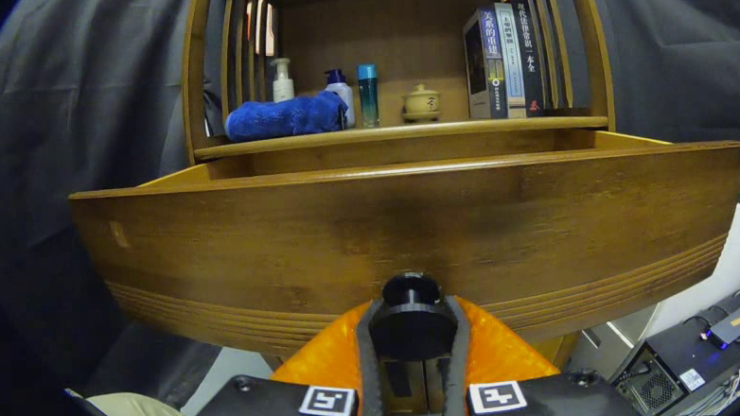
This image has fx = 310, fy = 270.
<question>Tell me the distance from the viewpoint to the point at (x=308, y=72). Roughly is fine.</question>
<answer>Maybe 65 centimeters.</answer>
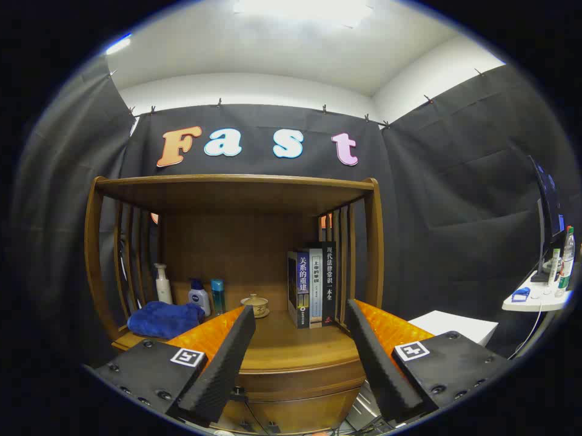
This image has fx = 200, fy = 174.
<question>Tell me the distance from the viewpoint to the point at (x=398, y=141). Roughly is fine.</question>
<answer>Maybe 129 centimeters.</answer>
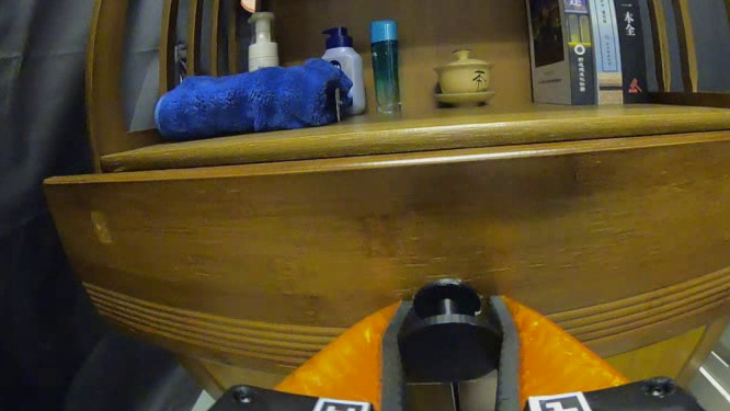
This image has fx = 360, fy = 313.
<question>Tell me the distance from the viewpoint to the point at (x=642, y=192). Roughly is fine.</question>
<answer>Maybe 12 centimeters.</answer>
